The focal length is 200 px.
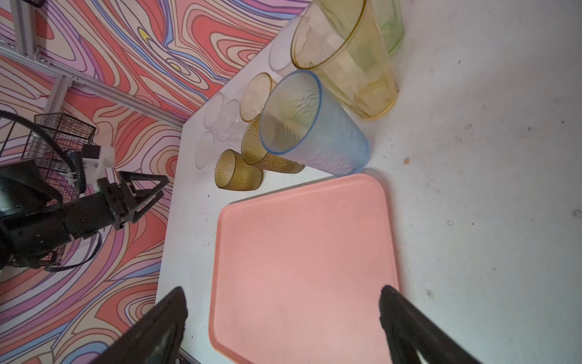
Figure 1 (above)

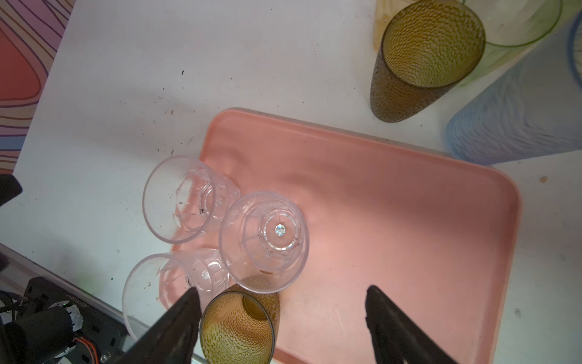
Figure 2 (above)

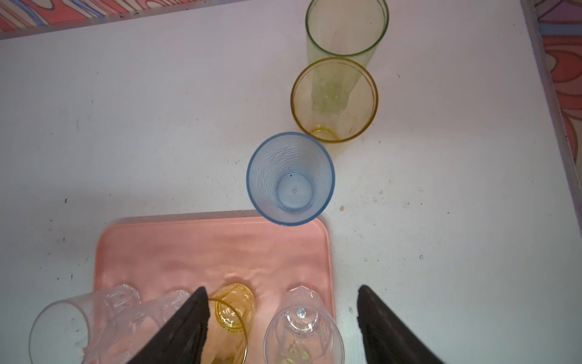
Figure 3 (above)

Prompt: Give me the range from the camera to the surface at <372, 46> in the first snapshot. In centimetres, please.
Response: 19.1 centimeters

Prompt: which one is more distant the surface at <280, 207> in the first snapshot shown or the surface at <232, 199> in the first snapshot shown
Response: The surface at <232, 199> in the first snapshot shown

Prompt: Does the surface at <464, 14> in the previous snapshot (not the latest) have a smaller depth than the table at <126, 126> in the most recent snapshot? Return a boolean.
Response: True

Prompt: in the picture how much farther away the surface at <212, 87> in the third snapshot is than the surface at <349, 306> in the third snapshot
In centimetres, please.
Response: 8.0 centimeters

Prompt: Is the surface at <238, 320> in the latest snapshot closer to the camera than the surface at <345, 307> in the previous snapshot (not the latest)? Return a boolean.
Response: False

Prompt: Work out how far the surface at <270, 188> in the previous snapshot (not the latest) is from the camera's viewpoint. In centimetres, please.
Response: 28.2 centimeters

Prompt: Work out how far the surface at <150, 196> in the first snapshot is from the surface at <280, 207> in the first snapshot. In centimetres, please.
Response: 23.8 centimeters

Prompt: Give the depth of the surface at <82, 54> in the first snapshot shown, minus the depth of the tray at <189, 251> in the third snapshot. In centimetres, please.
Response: 30.1 centimeters

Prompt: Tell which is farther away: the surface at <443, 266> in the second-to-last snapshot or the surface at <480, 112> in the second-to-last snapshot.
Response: The surface at <443, 266> in the second-to-last snapshot

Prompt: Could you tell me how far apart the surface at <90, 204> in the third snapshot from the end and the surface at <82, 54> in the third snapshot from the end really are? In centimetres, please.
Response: 59.2 centimeters

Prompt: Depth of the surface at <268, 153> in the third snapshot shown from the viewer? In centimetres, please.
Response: 21.8 centimeters

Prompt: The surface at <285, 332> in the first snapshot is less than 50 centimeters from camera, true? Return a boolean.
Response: True

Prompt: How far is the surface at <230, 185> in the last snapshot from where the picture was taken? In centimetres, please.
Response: 34.7 centimeters

